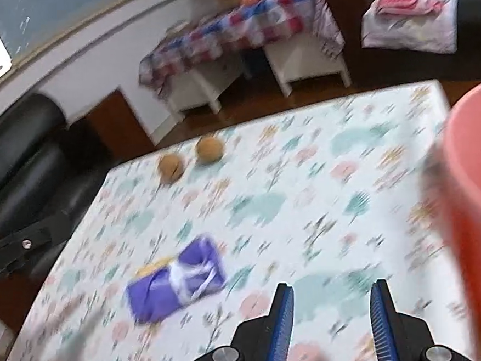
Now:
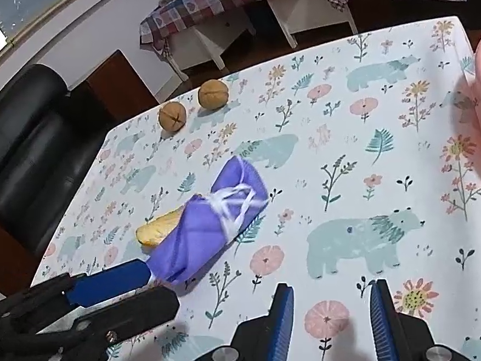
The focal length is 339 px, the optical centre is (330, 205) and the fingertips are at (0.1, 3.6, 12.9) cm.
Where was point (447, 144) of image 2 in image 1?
[414, 207]
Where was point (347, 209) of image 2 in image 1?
[325, 265]
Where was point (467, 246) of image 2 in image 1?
[425, 298]
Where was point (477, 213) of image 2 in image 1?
[435, 270]
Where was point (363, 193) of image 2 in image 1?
[340, 250]
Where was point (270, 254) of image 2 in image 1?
[258, 300]
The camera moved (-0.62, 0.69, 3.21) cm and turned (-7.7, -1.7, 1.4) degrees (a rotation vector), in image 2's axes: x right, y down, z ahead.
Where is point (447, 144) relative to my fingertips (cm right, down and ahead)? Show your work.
Match in image 1: (414, 207)
Lens distortion: too large to triangulate
Estimated depth ≈ 19.5 cm
Right of the camera ≈ 7.1 cm
Down from the camera ≈ -3.7 cm
From the fingertips = (right, down, depth) - fingertips = (7.1, -3.7, 19.5) - (0.1, 3.6, 12.9) = (7.0, -7.3, 6.6) cm
Between the fingers? no
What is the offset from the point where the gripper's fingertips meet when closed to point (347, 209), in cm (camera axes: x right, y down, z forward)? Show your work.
Match in image 1: (325, 265)
Lens distortion: small
Without the rotation = (325, 265) rotated by (7.7, 1.7, -1.4) degrees = (336, 219)
Shift in x = 336 - 347 = -11 px
Pixels from centre = 336 - 330 = 6 px
Depth = (focal length * move right - pixels from centre * move ahead) / shift = (339 * (-0.62) - 6 * 3.21) / (-11) = (-210.18 - 19.26) / (-11) = -229.44 / (-11) = 20.9 cm
Right of the camera = (x - centre x) * depth / focal length = (347 - 330) * 20.9 / 339 = 1.0 cm
Down from the camera = (y - centre y) * depth / focal length = (209 - 205) * 20.9 / 339 = 0.2 cm
From the fingertips = (right, down, depth) - fingertips = (1.0, 0.2, 20.9) - (0.1, 3.6, 12.9) = (0.9, -3.4, 8.0) cm
Between the fingers? no
